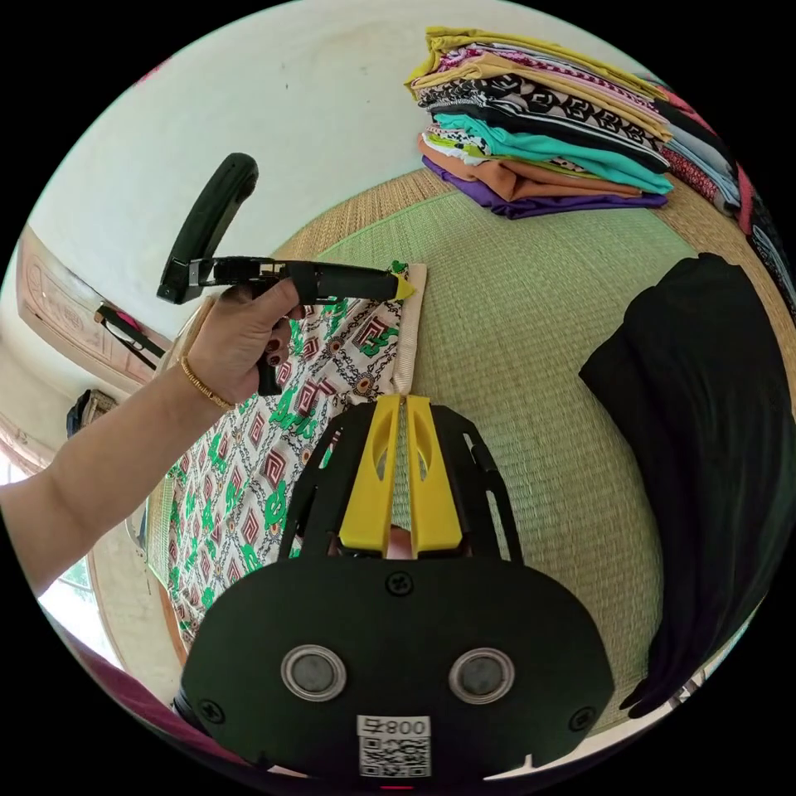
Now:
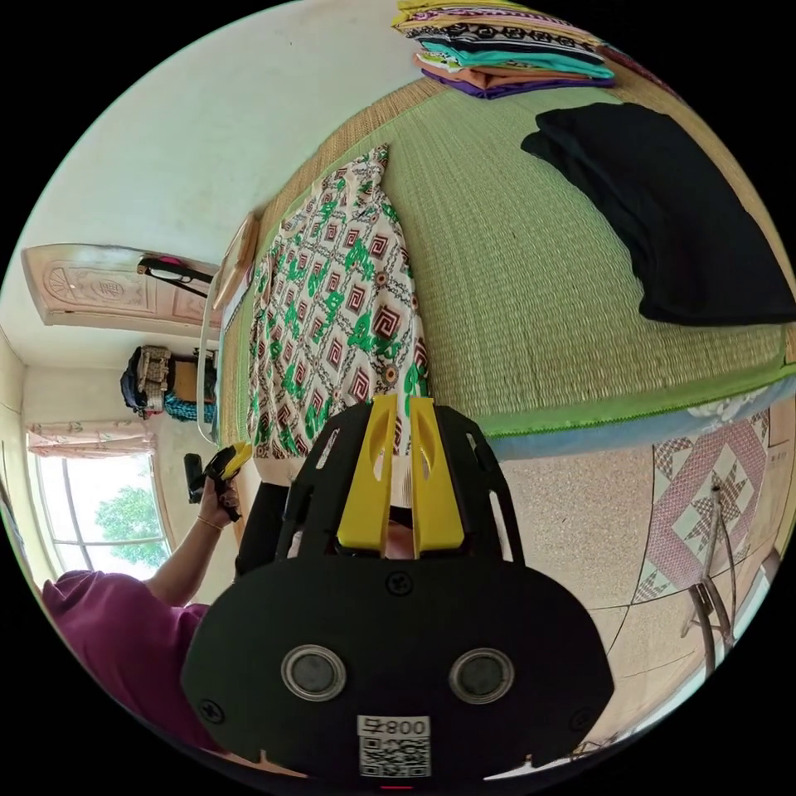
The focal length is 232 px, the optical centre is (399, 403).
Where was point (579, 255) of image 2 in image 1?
[491, 325]
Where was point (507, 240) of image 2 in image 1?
[424, 315]
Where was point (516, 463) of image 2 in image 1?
hidden
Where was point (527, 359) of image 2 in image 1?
hidden
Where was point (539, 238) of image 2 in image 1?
[453, 312]
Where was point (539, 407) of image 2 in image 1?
hidden
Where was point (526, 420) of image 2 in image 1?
hidden
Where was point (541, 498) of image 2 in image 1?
hidden
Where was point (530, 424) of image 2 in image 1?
hidden
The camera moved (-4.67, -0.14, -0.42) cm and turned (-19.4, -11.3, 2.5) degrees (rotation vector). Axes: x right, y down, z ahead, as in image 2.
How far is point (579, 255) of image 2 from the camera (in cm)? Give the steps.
Match in image 1: (491, 325)
Lens distortion: too large to triangulate
Depth ≈ 14.2 cm
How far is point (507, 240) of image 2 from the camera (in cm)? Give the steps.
Match in image 1: (424, 315)
Lens distortion: too large to triangulate
Depth ≈ 18.3 cm
